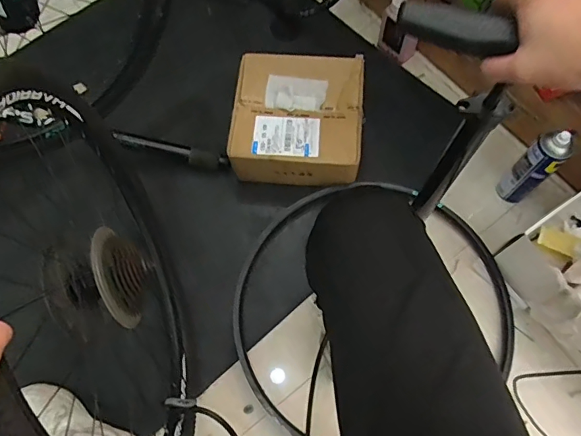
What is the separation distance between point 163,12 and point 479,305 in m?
0.900

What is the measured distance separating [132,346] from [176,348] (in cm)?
17.8

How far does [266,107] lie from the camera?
1026 mm

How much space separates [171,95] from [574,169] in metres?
1.025

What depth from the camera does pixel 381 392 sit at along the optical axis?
473mm

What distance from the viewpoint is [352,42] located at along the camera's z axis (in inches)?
47.62

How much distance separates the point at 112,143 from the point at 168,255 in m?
0.260

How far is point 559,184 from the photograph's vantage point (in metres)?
1.063

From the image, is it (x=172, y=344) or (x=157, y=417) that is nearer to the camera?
(x=157, y=417)

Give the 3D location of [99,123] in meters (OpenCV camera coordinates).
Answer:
(-0.349, -0.173, 0.845)

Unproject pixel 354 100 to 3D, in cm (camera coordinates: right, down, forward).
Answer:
(14.1, -25.8, 101.5)

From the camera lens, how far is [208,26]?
1.308 meters

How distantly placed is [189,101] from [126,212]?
49.0 centimetres

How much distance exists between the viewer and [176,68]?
1296mm

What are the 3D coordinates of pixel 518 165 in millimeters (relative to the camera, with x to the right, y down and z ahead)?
(472, -108, 956)

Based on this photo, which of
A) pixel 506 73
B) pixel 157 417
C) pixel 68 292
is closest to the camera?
pixel 506 73

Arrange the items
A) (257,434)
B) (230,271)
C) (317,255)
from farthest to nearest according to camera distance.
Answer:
(230,271) > (257,434) > (317,255)

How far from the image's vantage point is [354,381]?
1.628 ft

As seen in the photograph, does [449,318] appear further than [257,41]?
No

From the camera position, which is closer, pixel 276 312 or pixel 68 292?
pixel 68 292

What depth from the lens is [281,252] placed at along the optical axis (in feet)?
3.292

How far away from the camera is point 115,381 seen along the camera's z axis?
687 mm

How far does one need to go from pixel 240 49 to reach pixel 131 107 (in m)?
0.343
